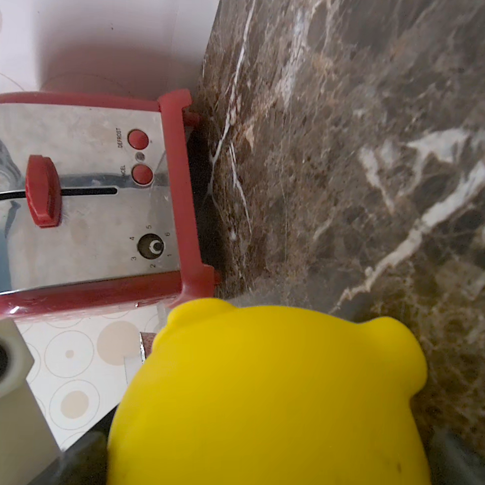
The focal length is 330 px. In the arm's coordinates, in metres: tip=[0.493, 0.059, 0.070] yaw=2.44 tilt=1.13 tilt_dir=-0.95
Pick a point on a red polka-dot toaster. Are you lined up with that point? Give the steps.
Red polka-dot toaster: pixel (80, 210)
Where the gripper would land, going straight down: (416, 394)
Gap right in the image: about -0.219 m
Gap up in the image: about 0.044 m
Image right, in the arm's axes = (cos(yaw), sin(yaw)) = (cos(2.44), sin(2.44)) = (-0.764, 0.645)
Image up, in the arm's axes = (-sin(yaw), cos(yaw)) = (-0.645, -0.764)
Move = gap right * image right + gap up * image up = -0.219 * (-0.764, 0.645) + 0.044 * (-0.645, -0.764) = (0.139, -0.175) m
Goal = tip + move = (0.493, 0.059) + (0.139, -0.175) = (0.632, -0.116) m
Length of the move = sqrt(0.139^2 + (-0.175)^2) = 0.223 m
Lined up (within 0.02 m)? 0.223 >= 0.02, so no
